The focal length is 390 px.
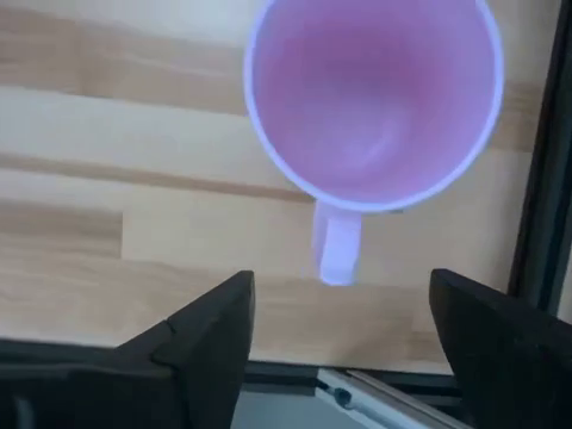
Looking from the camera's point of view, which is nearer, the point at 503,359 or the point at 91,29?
the point at 503,359

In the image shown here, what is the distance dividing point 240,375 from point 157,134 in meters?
0.159

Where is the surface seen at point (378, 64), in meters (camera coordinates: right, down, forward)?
(0.050, -0.080, 0.205)

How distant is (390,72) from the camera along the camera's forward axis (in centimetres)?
20.5

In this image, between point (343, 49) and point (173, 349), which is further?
point (343, 49)

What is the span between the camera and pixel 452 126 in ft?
0.498

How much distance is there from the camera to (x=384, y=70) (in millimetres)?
206

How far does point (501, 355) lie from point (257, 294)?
0.168 metres

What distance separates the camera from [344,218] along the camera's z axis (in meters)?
0.146

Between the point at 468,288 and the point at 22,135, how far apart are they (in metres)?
0.232

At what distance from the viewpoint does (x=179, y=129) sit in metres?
0.215

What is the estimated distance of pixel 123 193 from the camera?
0.219 metres

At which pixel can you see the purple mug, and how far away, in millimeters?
(373, 98), 210 millimeters

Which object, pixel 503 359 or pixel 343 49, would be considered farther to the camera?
pixel 343 49

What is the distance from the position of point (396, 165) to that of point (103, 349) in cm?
19.9

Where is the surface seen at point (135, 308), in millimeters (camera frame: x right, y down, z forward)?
(-87, 55, 229)

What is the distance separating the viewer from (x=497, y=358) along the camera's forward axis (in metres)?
0.073

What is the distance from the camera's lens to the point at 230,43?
20.8 cm
